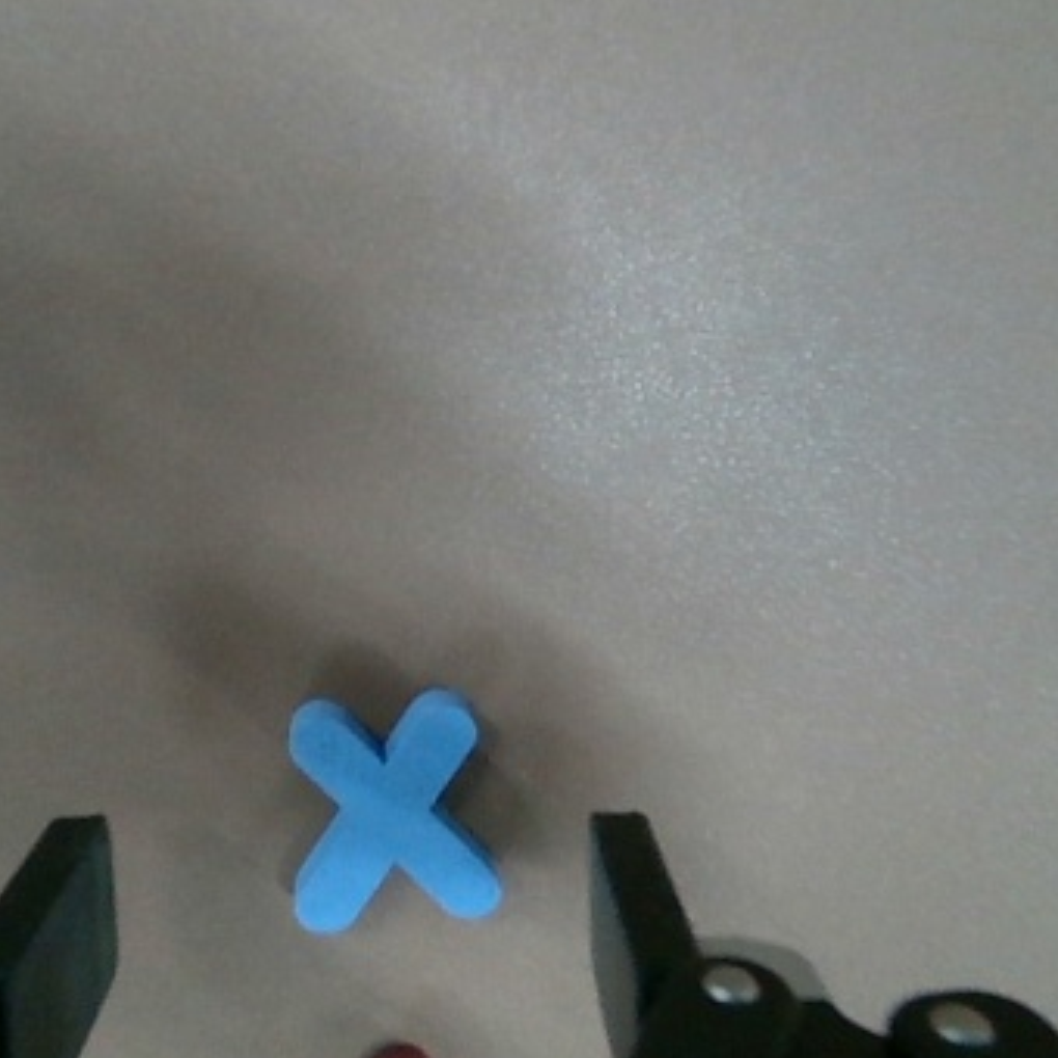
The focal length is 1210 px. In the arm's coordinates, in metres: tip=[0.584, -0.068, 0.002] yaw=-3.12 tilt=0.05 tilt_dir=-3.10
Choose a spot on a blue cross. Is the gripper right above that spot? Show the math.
Blue cross: pixel (396, 813)
Spot straight below the gripper: (351, 863)
Gap right in the image ≈ 0.006 m
Gap up in the image ≈ 0.008 m
Image right, in the arm's axes = (cos(yaw), sin(yaw)) = (cos(-3.12), sin(-3.12)) = (-1.000, -0.022)
Image up, in the arm's axes = (-sin(yaw), cos(yaw)) = (0.022, -1.000)
Move = gap right * image right + gap up * image up = 0.006 * (-1.000, -0.022) + 0.008 * (0.022, -1.000) = (-0.006, -0.008) m
Target = tip + move = (0.584, -0.068) + (-0.006, -0.008) = (0.578, -0.076) m
Length of the move = sqrt((-0.006)^2 + (-0.008)^2) = 0.010 m
Lined up (within 0.02 m)? 0.010 < 0.02, so yes
